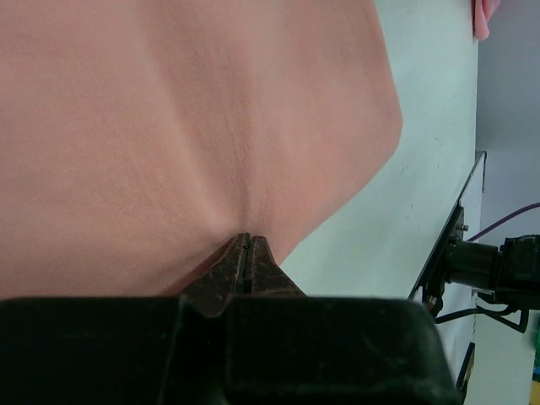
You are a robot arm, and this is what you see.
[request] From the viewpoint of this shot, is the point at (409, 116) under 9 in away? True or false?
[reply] False
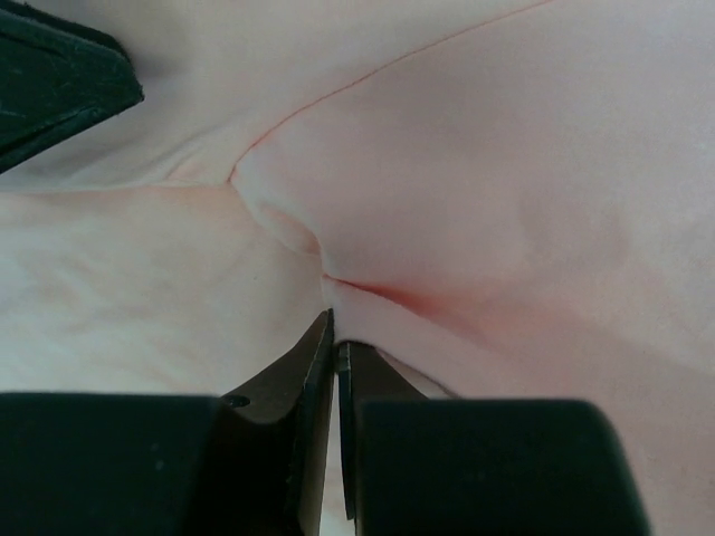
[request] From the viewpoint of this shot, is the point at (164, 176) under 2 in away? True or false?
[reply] False
